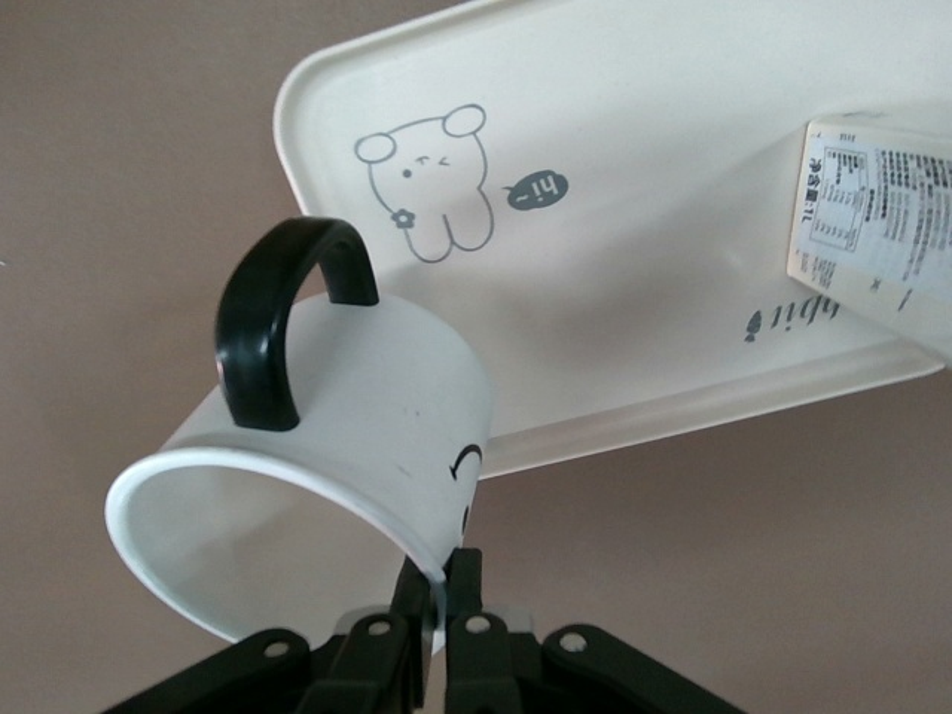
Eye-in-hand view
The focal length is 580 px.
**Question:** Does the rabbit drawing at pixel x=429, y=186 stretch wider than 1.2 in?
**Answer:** yes

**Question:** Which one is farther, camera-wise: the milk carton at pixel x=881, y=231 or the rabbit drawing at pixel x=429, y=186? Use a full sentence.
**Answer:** Comparing the rabbit drawing at pixel x=429, y=186 and the milk carton at pixel x=881, y=231, the more distant object is the rabbit drawing.

